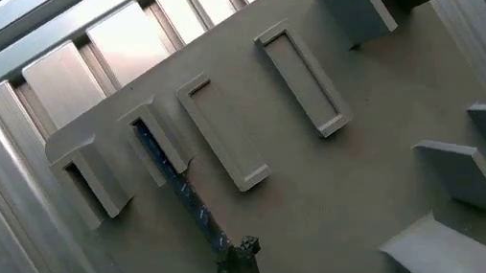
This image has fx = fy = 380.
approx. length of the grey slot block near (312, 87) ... 5.7 centimeters
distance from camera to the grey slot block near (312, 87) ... 18.2 centimeters
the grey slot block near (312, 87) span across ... 1.8 centimeters
